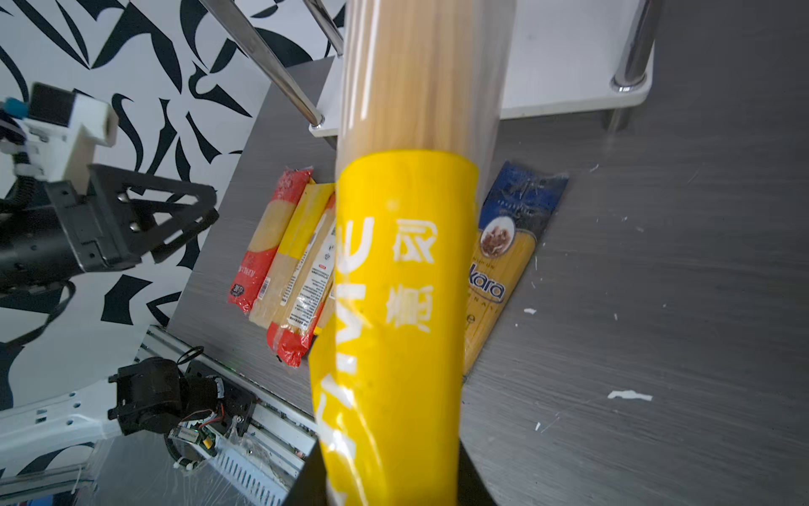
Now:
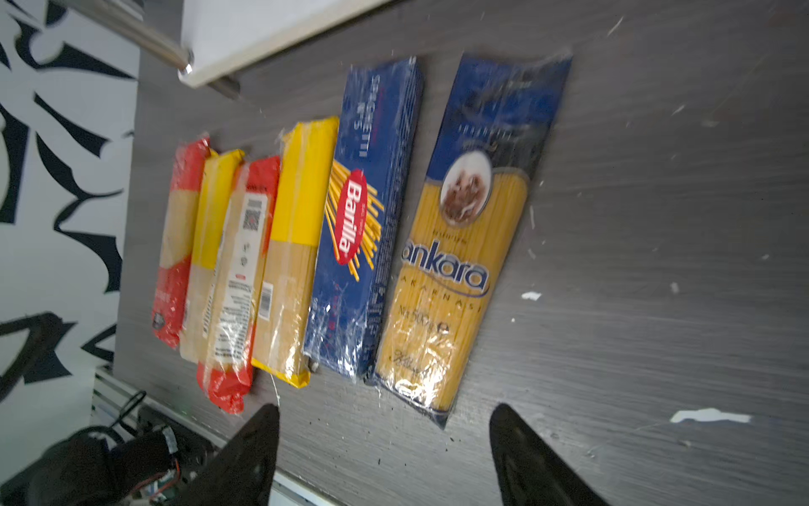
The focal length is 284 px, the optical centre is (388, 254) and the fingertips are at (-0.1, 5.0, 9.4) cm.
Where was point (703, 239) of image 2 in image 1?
[634, 291]
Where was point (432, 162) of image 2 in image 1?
[478, 217]
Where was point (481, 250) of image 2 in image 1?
[502, 274]
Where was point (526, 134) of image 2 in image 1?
[538, 213]
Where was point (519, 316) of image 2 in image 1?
[521, 323]
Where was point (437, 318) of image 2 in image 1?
[468, 311]
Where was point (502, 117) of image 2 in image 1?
[525, 201]
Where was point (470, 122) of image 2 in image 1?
[505, 200]
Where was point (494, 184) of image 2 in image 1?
[515, 237]
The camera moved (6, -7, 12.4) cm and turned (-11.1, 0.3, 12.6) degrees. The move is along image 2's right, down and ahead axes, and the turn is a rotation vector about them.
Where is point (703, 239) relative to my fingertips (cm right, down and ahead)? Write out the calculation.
In image 1: (634, 291)
Lens distortion: small
Without the rotation = (634, 291) rotated by (11.1, -0.3, -12.6) degrees = (630, 181)
Shift in x = 630 − 703 = -73 px
Pixels from centre = 630 − 388 = 242 px
Depth = (focal length × move right − pixels from centre × move ahead) ÷ shift = (284 × 6 − 242 × 12.4) ÷ (-73) = (1704 − 3000.8) ÷ (-73) = -1296.8 ÷ (-73) = 17.8 cm
Right of the camera = (x − centre x) × depth ÷ focal length = (703 − 388) × 17.8 ÷ 284 = 19.7 cm
Down from the camera = (y − centre y) × depth ÷ focal length = (239 − 254) × 17.8 ÷ 284 = -0.9 cm
From the fingertips = (right, down, depth) − fingertips = (19.7, -0.9, 17.8) − (-0.1, 5.0, 9.4) = (19.8, -5.9, 8.4) cm
Would closing now pinch that exact spot? no
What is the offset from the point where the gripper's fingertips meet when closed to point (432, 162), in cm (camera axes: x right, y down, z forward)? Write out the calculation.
In image 1: (478, 217)
Lens distortion: small
Without the rotation = (478, 217) rotated by (11.1, -0.3, -12.6) degrees = (464, 139)
Shift in x = 464 − 432 = 32 px
Pixels from centre = 464 − 388 = 76 px
Depth = (focal length × move right − pixels from centre × move ahead) ÷ shift = (284 × 6 − 76 × 12.4) ÷ 32 = (1704 − 942.4) ÷ 32 = 761.6 ÷ 32 = 23.8 cm
Right of the camera ≈ 3.6 cm
Down from the camera ≈ -7.2 cm
From the fingertips = (right, down, depth) − fingertips = (3.6, -7.2, 23.8) − (-0.1, 5.0, 9.4) = (3.7, -12.2, 14.4) cm
Would closing now pinch that exact spot? no
